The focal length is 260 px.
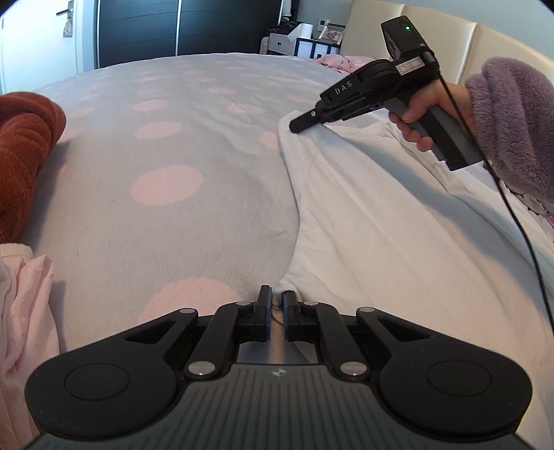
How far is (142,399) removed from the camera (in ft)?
0.14

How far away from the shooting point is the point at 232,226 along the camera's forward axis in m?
0.21

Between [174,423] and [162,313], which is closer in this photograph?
[174,423]

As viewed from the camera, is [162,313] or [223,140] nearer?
[162,313]

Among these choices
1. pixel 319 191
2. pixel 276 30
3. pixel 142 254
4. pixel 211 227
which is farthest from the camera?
pixel 276 30

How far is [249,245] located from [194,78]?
0.66m

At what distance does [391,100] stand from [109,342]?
303 millimetres

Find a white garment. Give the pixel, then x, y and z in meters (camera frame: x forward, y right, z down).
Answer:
(381, 225), at (0.212, 0.088, -0.005)

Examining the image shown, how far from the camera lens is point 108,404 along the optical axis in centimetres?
3.9

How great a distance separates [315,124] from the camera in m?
0.30

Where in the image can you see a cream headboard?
(450,37)

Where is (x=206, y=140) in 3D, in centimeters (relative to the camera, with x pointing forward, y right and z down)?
(31.8, -9.6, -12.1)

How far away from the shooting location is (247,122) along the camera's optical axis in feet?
1.25

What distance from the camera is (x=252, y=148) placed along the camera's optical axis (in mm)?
315

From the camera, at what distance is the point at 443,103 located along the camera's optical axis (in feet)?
0.68

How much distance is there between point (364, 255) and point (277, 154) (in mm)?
179

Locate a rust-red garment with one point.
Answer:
(24,152)

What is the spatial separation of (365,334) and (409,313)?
4.01 inches

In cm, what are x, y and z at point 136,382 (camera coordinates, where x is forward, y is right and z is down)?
(4.8, -3.5, 3.7)

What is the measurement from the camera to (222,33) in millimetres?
1734
